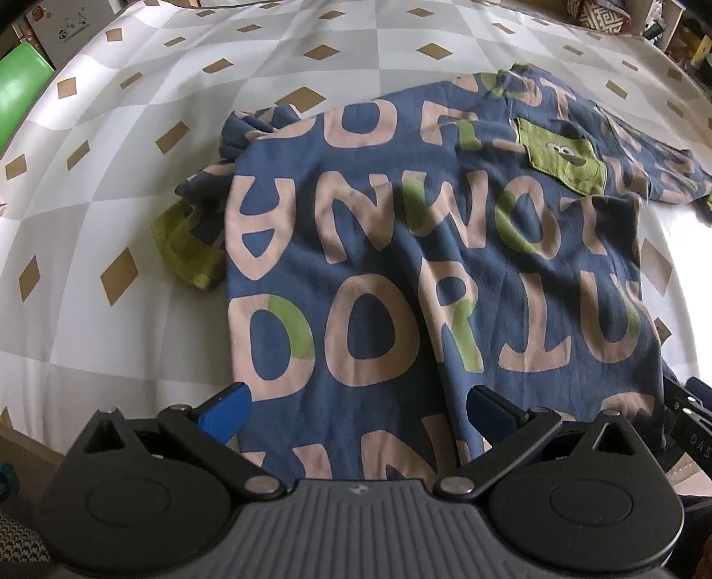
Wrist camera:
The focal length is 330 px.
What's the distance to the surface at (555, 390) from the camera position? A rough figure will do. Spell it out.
One hundred eighty-eight millimetres.
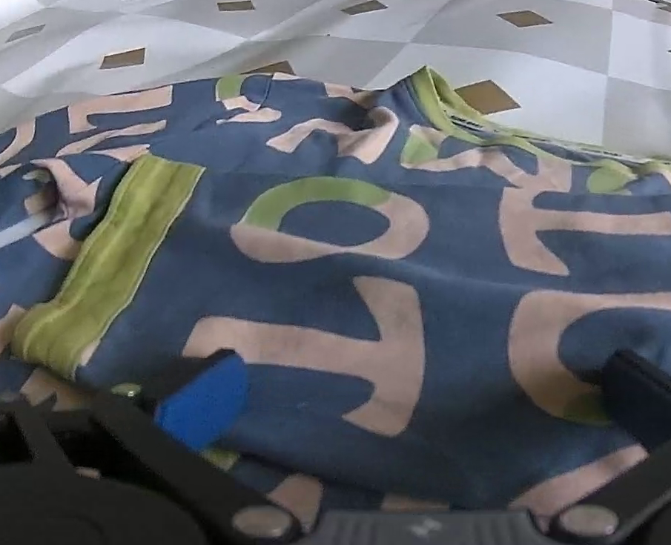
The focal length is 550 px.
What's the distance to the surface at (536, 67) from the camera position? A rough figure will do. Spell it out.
Three hundred eighty-seven millimetres.
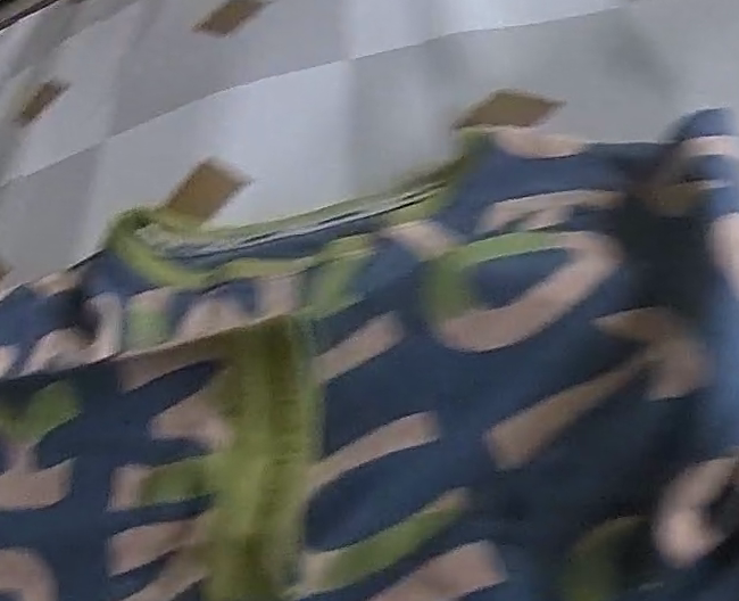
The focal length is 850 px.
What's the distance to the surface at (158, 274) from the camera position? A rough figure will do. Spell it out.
Four hundred eighteen millimetres.
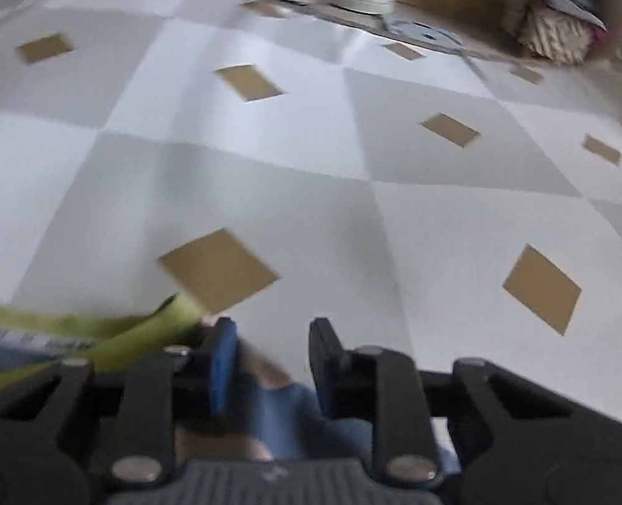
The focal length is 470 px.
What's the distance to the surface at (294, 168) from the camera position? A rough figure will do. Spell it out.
Two hundred seventy-eight millimetres.
